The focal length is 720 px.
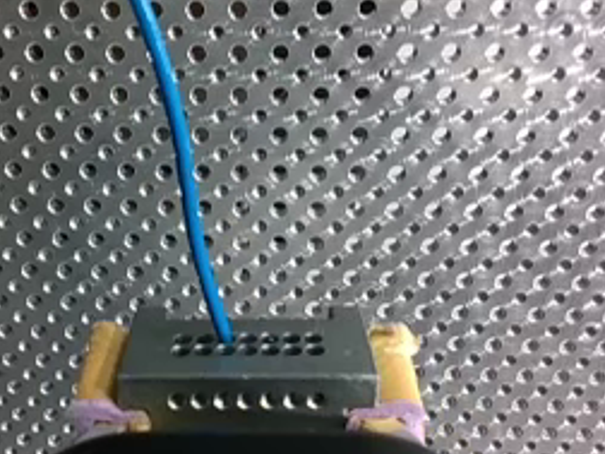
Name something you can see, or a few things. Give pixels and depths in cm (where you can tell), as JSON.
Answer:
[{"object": "blue cable", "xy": [178, 142]}, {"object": "grey metal connector", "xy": [243, 363], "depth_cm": 11.1}]

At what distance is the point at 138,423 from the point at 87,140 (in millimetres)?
280

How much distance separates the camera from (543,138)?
36.6 cm

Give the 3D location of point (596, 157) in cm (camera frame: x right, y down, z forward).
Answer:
(14.3, -3.4, 37.0)

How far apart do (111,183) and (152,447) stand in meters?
0.309

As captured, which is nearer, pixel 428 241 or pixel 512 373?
pixel 428 241

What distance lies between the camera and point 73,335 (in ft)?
1.358

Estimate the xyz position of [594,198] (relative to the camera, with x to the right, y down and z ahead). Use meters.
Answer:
(0.145, -0.014, 0.378)

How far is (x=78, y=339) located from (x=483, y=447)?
0.250 metres

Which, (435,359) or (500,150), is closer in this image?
(500,150)

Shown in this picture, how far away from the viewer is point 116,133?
0.364 meters

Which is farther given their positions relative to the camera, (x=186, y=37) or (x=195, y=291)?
(x=195, y=291)

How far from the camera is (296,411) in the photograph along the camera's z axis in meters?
0.111

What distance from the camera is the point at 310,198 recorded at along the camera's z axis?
0.378m

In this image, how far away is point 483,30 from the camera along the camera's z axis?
34.6cm

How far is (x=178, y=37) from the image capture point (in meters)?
0.346

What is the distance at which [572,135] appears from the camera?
0.370 meters

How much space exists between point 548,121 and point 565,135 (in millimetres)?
13
